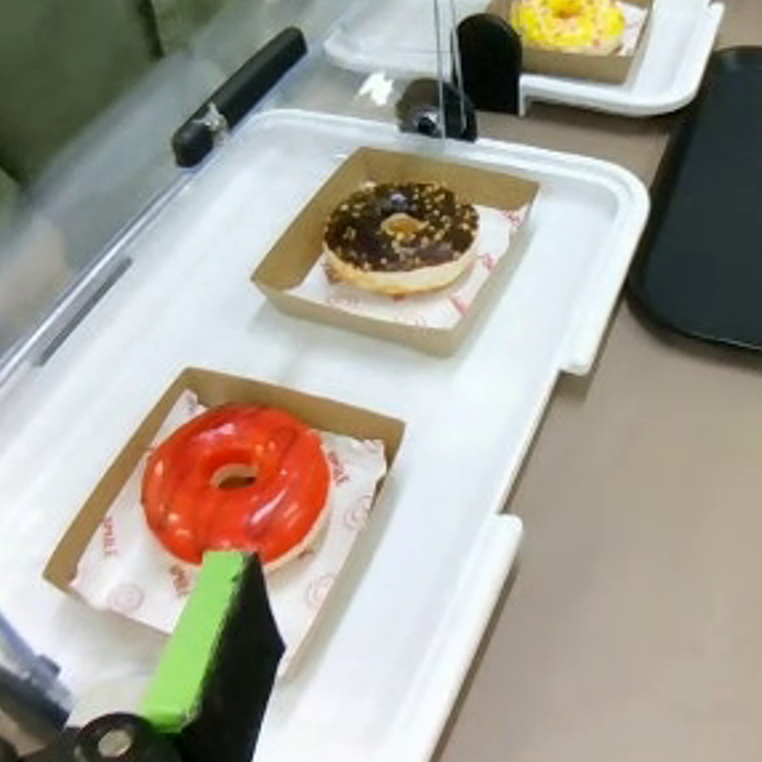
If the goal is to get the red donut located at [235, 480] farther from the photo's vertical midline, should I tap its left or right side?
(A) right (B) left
A
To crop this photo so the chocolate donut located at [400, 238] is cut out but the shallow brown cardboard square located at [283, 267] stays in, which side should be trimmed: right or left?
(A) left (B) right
B
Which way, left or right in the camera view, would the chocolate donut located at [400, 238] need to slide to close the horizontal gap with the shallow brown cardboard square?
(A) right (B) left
B
